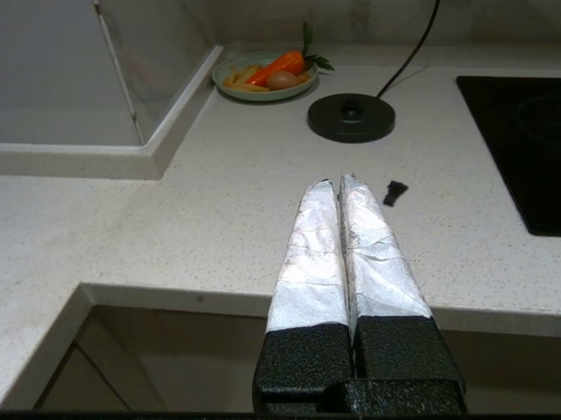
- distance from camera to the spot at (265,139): 24.0 inches
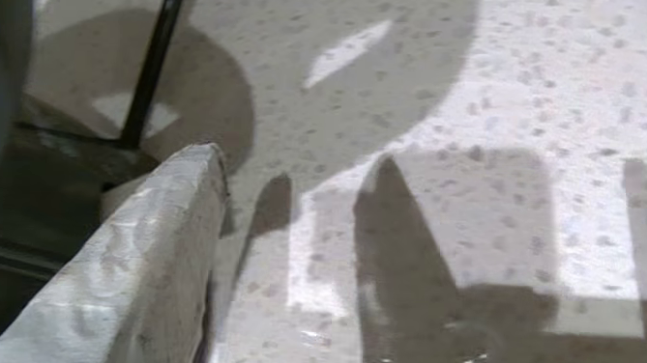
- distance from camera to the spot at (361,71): 7.8 inches
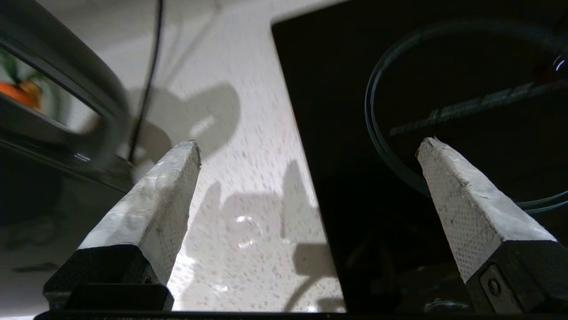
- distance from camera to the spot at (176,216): 3.7 inches
